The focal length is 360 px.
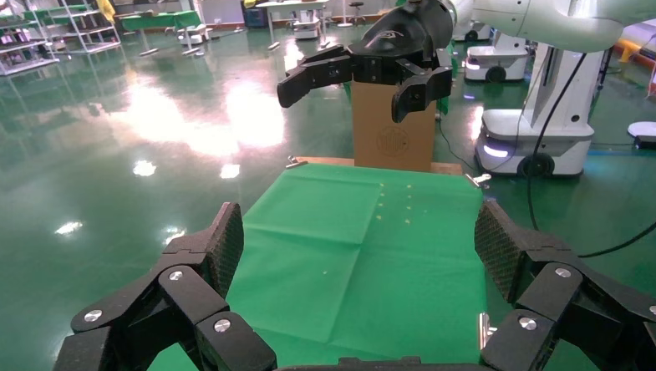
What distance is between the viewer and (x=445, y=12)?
1.357ft

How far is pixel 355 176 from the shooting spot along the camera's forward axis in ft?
3.621

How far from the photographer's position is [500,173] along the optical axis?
2.309 meters

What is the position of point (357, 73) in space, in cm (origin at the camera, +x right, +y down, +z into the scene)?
(2.9, -11.1, 36.3)

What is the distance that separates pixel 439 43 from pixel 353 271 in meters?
0.504

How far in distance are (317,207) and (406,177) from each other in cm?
29.8

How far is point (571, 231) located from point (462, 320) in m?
1.541

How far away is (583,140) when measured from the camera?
6.798 feet

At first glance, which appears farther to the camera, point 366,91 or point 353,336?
point 366,91

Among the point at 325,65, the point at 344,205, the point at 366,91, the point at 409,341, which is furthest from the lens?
the point at 366,91

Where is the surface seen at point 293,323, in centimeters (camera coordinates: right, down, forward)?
(-6.3, 25.5, 66.3)

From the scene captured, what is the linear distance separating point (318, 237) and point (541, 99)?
178.2 centimetres

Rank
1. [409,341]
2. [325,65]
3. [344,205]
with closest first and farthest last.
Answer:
[325,65]
[409,341]
[344,205]

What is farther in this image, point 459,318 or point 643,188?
point 643,188

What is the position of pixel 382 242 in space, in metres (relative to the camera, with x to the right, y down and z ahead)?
(0.127, 0.133, 0.841)

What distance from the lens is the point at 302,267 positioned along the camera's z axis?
2.581ft

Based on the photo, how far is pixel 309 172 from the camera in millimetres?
1135

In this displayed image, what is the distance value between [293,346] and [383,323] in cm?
16.5

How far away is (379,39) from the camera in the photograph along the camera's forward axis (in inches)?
14.21

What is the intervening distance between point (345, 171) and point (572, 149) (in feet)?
5.684

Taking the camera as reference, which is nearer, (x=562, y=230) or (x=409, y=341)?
(x=409, y=341)

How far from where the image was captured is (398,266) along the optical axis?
2.530 ft

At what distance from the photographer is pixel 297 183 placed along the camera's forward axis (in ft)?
3.564
